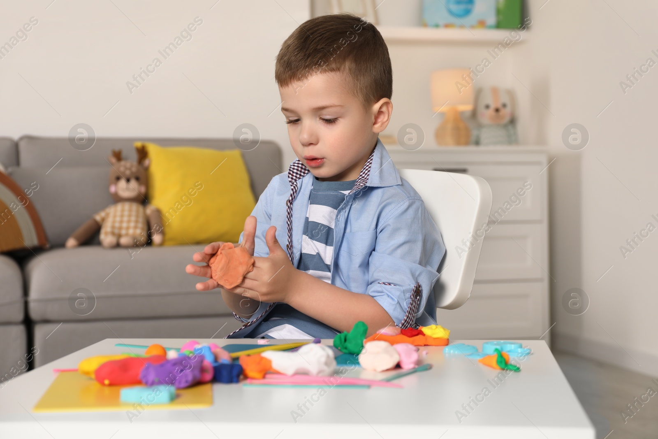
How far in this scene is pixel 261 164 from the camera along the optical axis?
2.51m

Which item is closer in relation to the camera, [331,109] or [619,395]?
[331,109]

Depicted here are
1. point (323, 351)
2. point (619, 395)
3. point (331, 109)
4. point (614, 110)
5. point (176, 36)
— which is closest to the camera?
point (323, 351)

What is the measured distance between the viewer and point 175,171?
222cm

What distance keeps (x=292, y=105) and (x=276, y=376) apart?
477 millimetres

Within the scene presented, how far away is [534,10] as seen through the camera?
2748mm

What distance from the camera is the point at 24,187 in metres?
2.16

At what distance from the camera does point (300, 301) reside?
2.36 feet

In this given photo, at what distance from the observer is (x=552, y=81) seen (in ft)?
8.49

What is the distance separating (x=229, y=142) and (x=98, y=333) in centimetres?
105

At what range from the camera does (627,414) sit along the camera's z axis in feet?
5.38

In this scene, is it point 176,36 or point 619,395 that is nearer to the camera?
point 619,395

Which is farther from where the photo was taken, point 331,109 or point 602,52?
point 602,52

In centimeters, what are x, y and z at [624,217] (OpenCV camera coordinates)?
(108, -1, 213)

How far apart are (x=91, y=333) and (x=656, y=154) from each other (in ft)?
6.36

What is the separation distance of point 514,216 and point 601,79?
0.62 meters

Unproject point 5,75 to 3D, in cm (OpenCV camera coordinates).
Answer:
(-137, -61, 246)

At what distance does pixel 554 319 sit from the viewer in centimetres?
258

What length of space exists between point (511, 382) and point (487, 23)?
2.65m

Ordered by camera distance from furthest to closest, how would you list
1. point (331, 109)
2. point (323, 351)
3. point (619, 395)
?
point (619, 395) > point (331, 109) > point (323, 351)

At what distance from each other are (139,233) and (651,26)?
1913 mm

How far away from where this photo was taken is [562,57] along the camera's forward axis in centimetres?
251

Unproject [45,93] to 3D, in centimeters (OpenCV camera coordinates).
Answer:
(-122, -54, 250)
